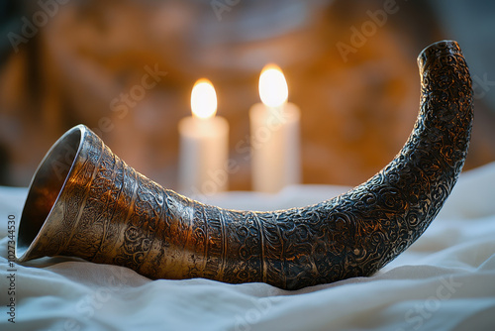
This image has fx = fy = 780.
Query: How much jaw opening does the lit candle at (274,135) require?
A. 2.3 centimeters
B. 1.1 centimeters
C. 9.4 centimeters
D. 4.6 centimeters
Result: D
Query: For this photo, is the flared horn opening or the lit candle at (274,135) closer to the camera?
A. the lit candle
B. the flared horn opening
Result: B
Query: Along its longest axis, how long is the flared horn opening?
A. 9.9 centimeters
B. 5.1 centimeters
Result: A
Query: Which item takes up more length in the real world, the lit candle at (274,135) or the shofar horn?
A. the shofar horn
B. the lit candle
Result: A
Query: what depth is the shofar horn at
A. 29.1 centimeters
B. 50.9 centimeters
Result: B
